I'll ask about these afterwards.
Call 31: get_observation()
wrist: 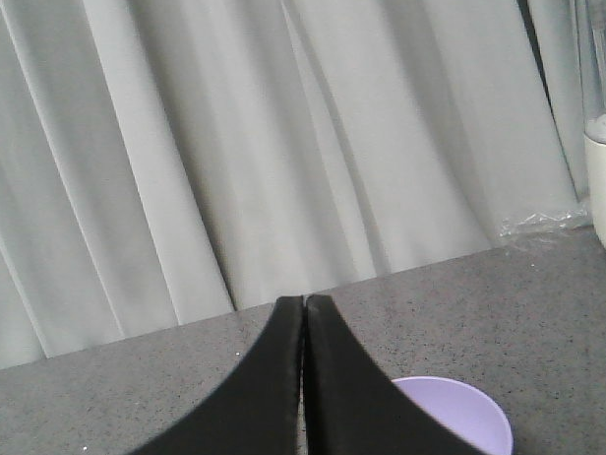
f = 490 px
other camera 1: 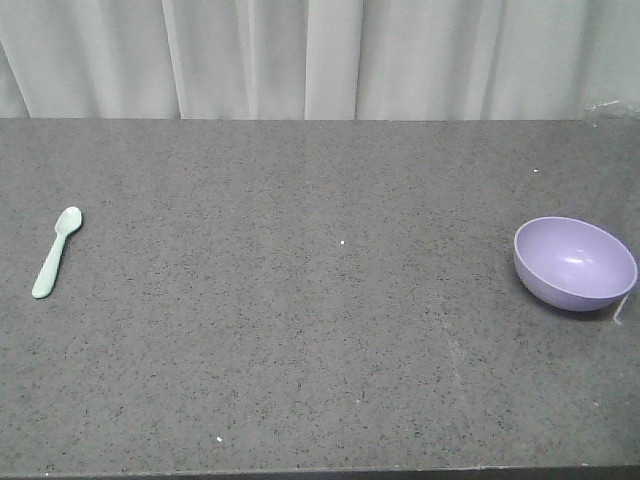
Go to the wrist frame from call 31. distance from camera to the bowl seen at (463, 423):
385 millimetres
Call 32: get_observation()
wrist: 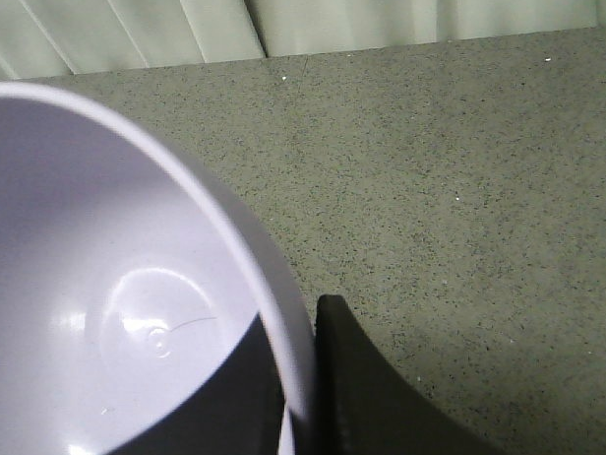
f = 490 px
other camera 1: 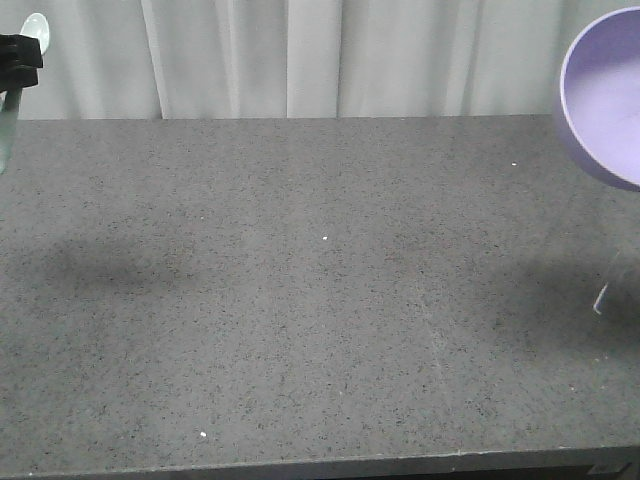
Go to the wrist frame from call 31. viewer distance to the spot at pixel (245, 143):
744 millimetres
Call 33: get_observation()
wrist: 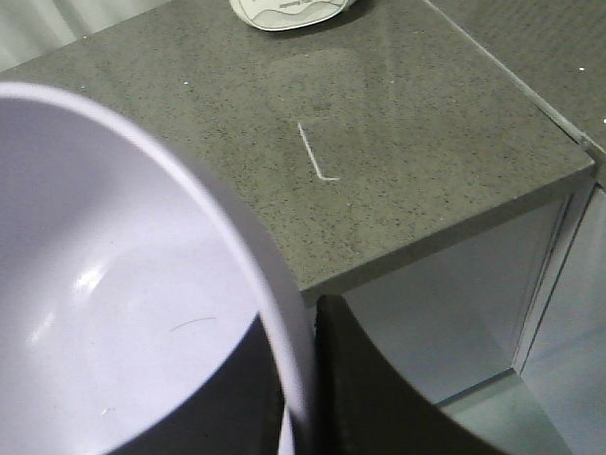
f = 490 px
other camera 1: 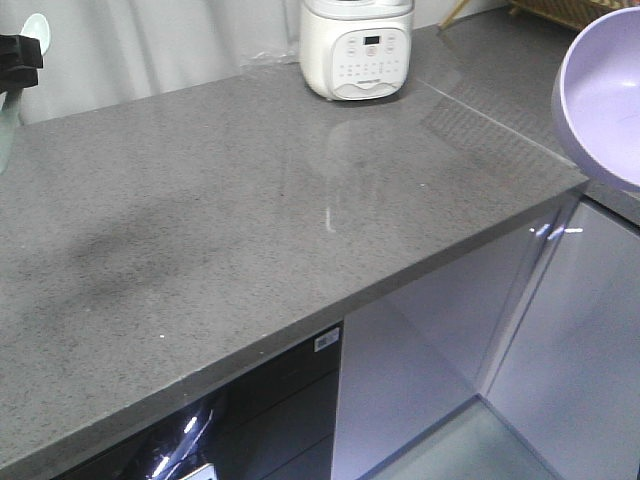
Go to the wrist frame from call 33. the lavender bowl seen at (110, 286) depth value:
158 millimetres
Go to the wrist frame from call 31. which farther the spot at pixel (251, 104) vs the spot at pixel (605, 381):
the spot at pixel (251, 104)
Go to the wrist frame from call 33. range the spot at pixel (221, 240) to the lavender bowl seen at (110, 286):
47 millimetres
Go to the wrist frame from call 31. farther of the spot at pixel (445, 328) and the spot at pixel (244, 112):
the spot at pixel (244, 112)
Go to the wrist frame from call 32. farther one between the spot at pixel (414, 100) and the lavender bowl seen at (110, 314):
the spot at pixel (414, 100)
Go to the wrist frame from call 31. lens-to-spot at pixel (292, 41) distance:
710 millimetres
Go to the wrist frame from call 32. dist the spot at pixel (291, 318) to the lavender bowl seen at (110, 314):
97 millimetres
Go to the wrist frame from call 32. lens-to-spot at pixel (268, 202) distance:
534 millimetres
